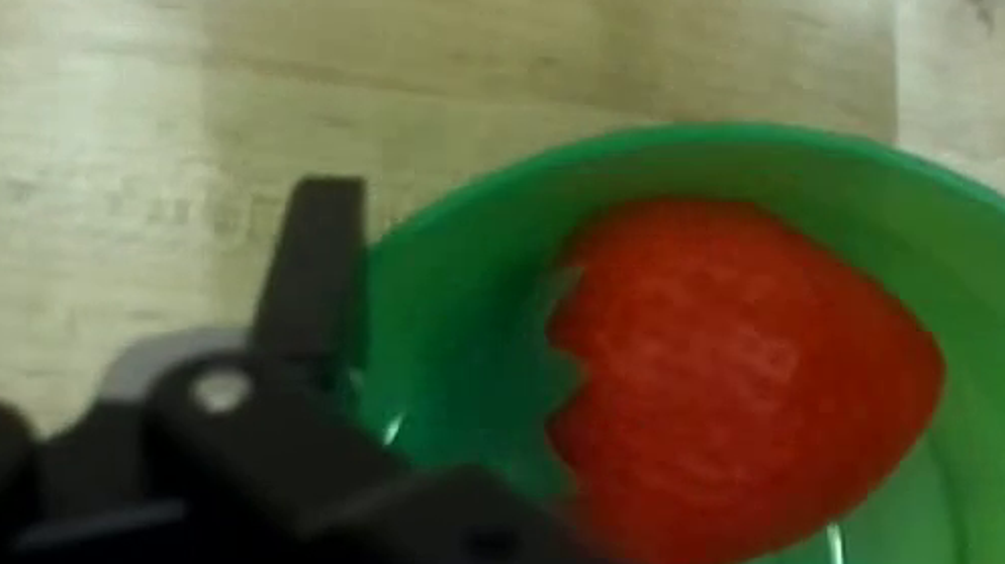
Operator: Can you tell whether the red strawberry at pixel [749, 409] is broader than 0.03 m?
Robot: yes
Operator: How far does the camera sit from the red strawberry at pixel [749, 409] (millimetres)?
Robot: around 180 mm
